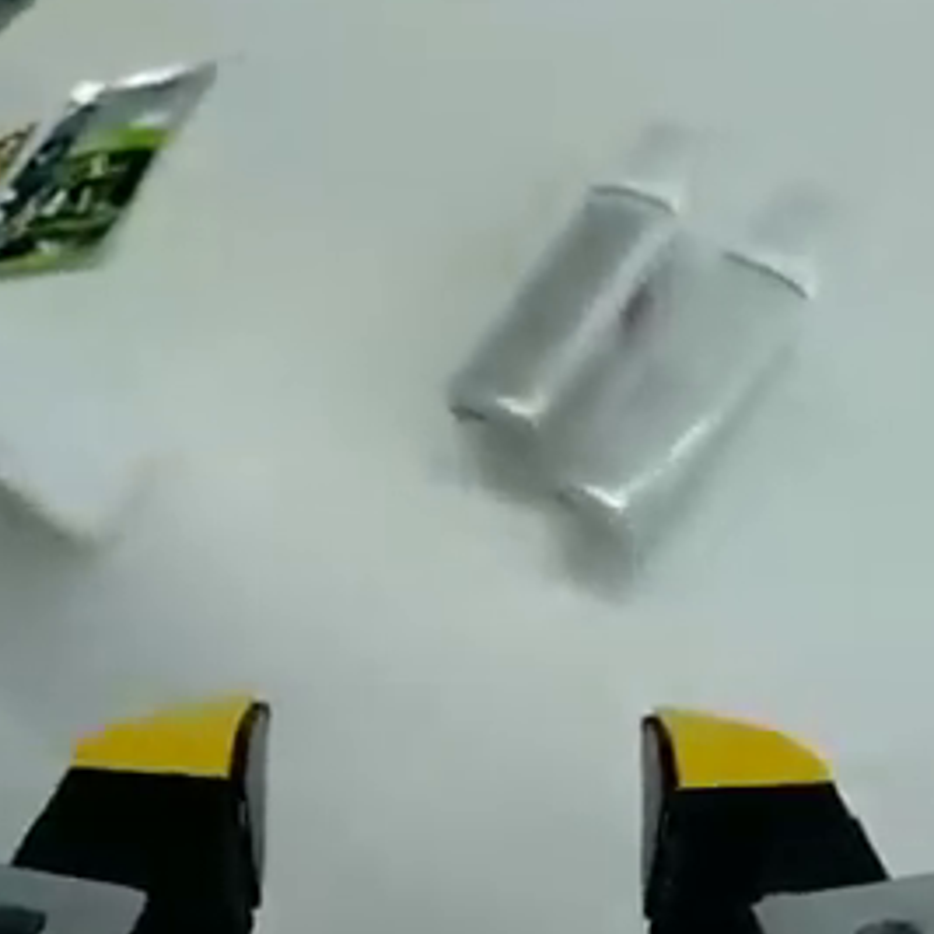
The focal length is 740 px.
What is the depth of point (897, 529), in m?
0.159
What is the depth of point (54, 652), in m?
0.199
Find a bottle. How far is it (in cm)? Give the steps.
Position in the image: (561, 323)
Opposite edges: (544, 252), (624, 309)
Span in the image = √((624 − 544)² + (309 − 252)²) = 98 px
Actual span ≈ 2.7 cm
Depth = focal length × actual span / span in the image = 740 × 2.7 / 98 = 20.4 cm
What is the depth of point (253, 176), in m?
0.307
